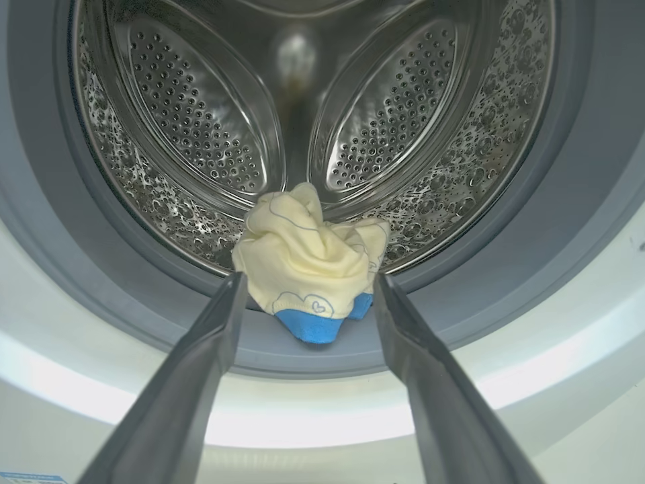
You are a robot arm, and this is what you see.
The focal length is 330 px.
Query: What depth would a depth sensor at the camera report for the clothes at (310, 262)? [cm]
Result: roughly 24.3cm
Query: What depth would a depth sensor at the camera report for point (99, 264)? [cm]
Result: roughly 17.5cm
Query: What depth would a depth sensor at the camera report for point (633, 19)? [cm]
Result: roughly 13.4cm
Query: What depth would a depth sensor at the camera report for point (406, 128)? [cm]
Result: roughly 51.6cm
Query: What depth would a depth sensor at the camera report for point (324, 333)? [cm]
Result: roughly 25.2cm
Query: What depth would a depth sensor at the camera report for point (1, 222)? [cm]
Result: roughly 14.5cm
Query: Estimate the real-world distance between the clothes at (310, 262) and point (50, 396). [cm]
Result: roughly 19.9cm
